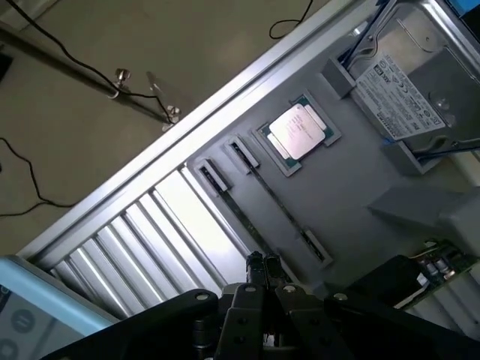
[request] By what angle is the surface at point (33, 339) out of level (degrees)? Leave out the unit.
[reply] 5
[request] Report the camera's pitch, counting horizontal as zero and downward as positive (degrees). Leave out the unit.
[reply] 83
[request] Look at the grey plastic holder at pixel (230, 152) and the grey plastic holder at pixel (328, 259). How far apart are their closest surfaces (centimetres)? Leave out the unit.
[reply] 7.2
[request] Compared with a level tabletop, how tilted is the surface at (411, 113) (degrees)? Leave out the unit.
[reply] 90
